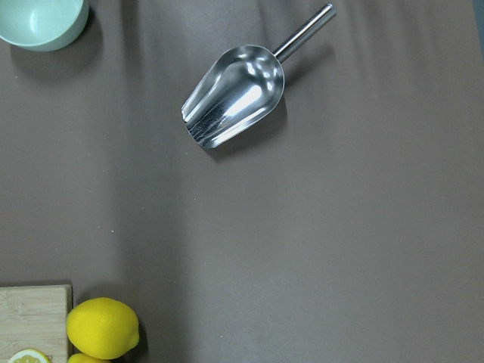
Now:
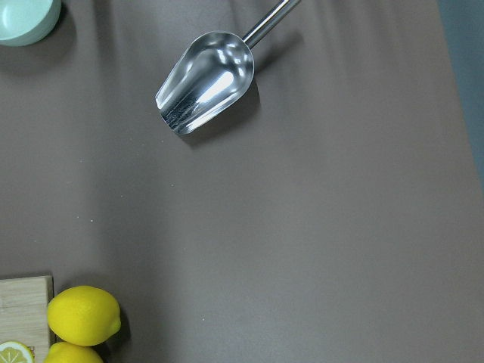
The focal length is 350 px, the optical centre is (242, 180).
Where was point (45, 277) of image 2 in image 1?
[65, 287]
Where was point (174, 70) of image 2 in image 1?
[201, 82]
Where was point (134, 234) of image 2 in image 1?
[155, 247]
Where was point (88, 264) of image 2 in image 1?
[107, 274]
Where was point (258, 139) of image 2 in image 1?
[284, 155]
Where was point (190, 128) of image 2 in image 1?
[215, 143]
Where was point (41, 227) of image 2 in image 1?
[62, 235]
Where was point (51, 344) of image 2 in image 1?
[69, 355]
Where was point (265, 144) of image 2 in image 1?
[291, 161]
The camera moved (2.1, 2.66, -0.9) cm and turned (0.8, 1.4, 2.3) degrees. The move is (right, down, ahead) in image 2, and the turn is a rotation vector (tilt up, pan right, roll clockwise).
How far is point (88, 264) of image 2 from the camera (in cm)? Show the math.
Same point in image 1: (107, 274)
Lens distortion: small
With the camera's turn undone = (107, 274) rotated by (-0.8, -1.4, -2.3) degrees = (101, 286)
Shift in y = 286 - 264 = 22 px
Pixels from centre = 286 - 180 = 106 px
Depth = (focal length * move down - pixels from centre * move ahead) / shift = (350 * 2.66 - 106 * (-0.9)) / 22 = (931 - (-95.4)) / 22 = 1026.4 / 22 = 46.7 cm
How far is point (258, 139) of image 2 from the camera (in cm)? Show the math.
Same point in image 1: (284, 155)
Lens distortion: small
With the camera's turn undone = (284, 155) rotated by (-0.8, -1.4, -2.3) degrees = (274, 158)
Shift in y = 158 - 139 = 19 px
Pixels from centre = 158 - 180 = -22 px
Depth = (focal length * move down - pixels from centre * move ahead) / shift = (350 * 2.66 - (-22) * (-0.9)) / 19 = (931 - 19.8) / 19 = 911.2 / 19 = 48.0 cm
